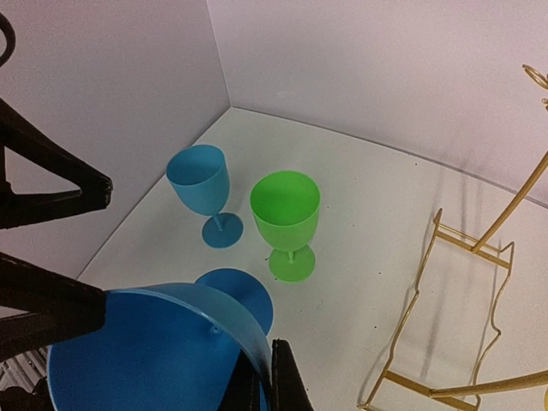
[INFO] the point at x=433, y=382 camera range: 0.32 meters.
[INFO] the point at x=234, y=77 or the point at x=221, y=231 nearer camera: The point at x=221, y=231.
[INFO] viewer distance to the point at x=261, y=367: 0.08 meters.
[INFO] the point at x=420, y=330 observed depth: 0.37 meters.
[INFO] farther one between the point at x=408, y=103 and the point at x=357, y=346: The point at x=408, y=103.
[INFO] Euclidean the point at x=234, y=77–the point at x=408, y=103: 0.42 meters.
